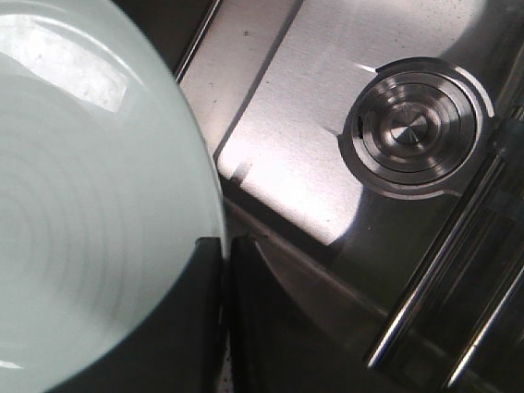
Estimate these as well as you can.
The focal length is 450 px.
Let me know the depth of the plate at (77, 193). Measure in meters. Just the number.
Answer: 0.153
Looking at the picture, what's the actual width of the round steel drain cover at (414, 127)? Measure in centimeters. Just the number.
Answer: 11.4
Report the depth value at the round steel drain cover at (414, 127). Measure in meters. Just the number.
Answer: 0.437
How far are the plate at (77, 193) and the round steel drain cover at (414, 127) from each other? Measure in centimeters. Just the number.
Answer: 36.7
